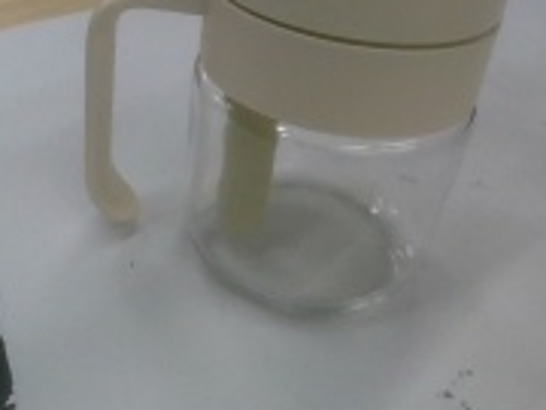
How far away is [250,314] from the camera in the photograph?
0.213m

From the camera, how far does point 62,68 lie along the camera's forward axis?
328 mm

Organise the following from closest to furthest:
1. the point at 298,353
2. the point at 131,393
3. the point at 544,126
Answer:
the point at 131,393, the point at 298,353, the point at 544,126

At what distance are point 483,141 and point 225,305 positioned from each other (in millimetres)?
173

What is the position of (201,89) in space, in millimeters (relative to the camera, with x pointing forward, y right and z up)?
(190, -21, 33)

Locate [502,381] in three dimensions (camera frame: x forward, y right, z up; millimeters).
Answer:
(206, 71, -55)

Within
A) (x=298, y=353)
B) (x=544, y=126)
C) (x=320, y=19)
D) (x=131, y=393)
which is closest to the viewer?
(x=320, y=19)

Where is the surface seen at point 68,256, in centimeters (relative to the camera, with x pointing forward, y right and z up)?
(22.1, -7.0, -1.8)

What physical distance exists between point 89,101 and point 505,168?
0.195 m

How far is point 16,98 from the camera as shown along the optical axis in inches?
11.79

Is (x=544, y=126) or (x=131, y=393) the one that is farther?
(x=544, y=126)

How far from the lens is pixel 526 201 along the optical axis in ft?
0.948

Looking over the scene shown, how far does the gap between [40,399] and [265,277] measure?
76 mm

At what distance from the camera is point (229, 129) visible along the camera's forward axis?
183 millimetres

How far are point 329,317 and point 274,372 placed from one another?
1.22 inches

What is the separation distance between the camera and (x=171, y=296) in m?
0.214

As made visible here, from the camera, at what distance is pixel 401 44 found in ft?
0.516

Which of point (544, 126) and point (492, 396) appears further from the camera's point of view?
point (544, 126)

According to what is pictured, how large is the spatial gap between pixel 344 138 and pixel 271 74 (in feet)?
0.080

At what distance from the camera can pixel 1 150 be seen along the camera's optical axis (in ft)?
0.872

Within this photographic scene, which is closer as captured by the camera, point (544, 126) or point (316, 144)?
point (316, 144)

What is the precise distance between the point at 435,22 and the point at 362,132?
3.0 cm

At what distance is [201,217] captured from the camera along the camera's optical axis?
0.207 meters
